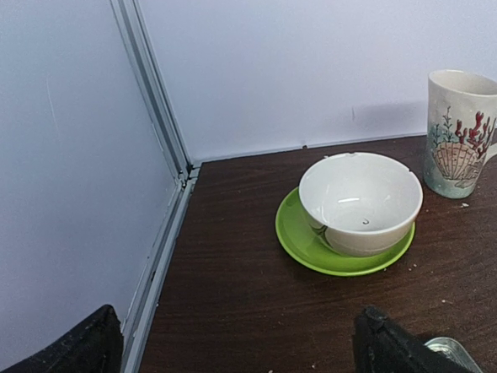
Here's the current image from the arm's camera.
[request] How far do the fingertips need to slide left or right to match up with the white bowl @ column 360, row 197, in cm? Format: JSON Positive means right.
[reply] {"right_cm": 13.4}
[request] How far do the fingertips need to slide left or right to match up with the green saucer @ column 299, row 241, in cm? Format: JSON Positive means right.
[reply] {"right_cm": 6.4}
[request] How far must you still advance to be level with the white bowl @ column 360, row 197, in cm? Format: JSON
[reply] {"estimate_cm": 19.2}
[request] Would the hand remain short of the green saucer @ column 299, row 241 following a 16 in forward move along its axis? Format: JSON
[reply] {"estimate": false}
